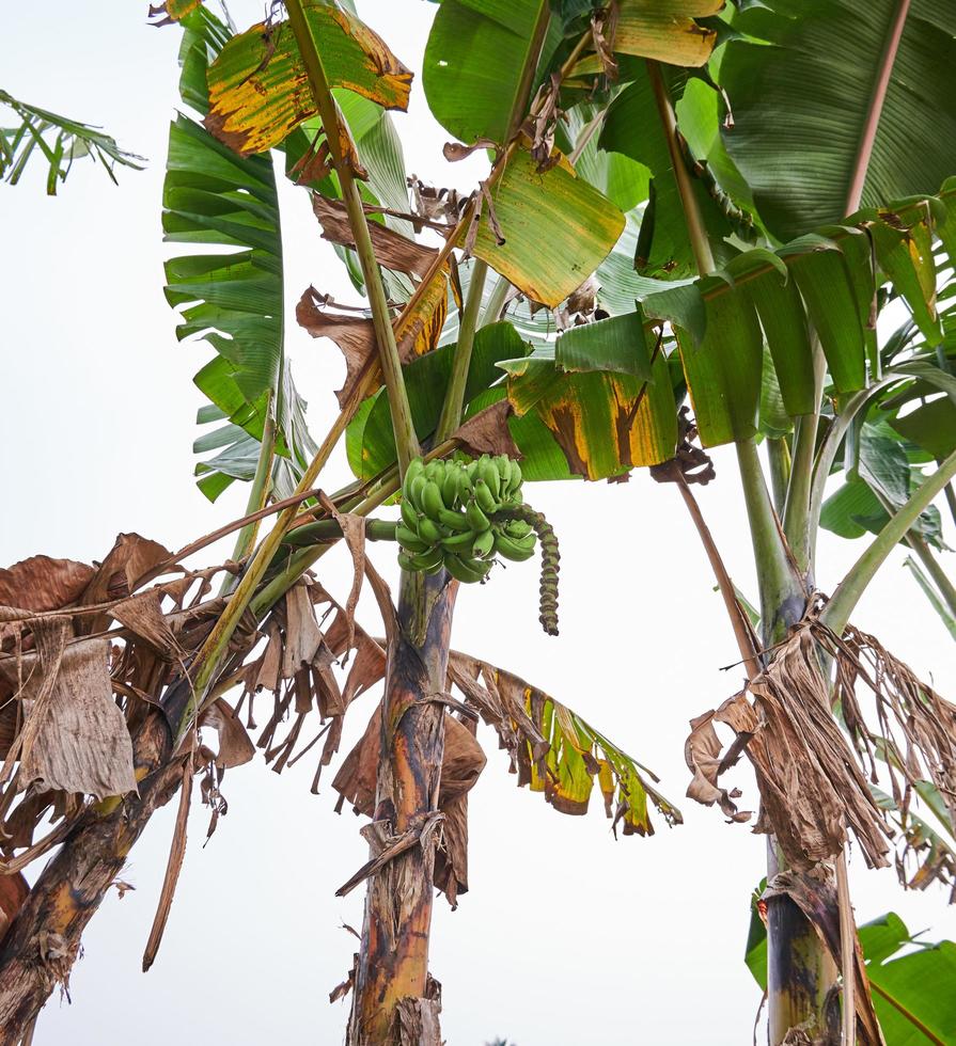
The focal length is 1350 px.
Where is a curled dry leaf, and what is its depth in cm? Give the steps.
Position in the image: (558, 747)
Opposite edges: (449, 662), (677, 822)
Span in pixels = √((677 - 449)² + (822 - 662)²) = 279 px
Actual span ≈ 99.9 cm
Depth = focal length × actual span / span in pixels = 1350 × 99.9 / 279 = 483.4 cm
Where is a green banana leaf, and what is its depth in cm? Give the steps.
Position in the image: (231, 286)
Opposite edges: (192, 13), (282, 495)
Span in pixels = √((282 - 192)² + (495 - 13)²) = 490 px
Actual span ≈ 167.4 cm
Depth = focal length × actual span / span in pixels = 1350 × 167.4 / 490 = 461.2 cm
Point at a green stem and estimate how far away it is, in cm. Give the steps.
Position in the image: (248, 586)
Opposite edges: (174, 740), (344, 410)
Span in pixels = √((344 - 174)² + (740 - 410)²) = 371 px
Actual span ≈ 110.5 cm
Depth = focal length × actual span / span in pixels = 1350 × 110.5 / 371 = 402.1 cm
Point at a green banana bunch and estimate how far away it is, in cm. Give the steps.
Position in the image: (473, 524)
Opposite edges: (403, 481), (557, 573)
Span in pixels = √((557 - 403)² + (573 - 481)²) = 179 px
Actual span ≈ 50.7 cm
Depth = focal length × actual span / span in pixels = 1350 × 50.7 / 179 = 382.4 cm
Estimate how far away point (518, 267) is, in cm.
401.4
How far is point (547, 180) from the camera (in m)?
4.059
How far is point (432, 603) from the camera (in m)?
4.074
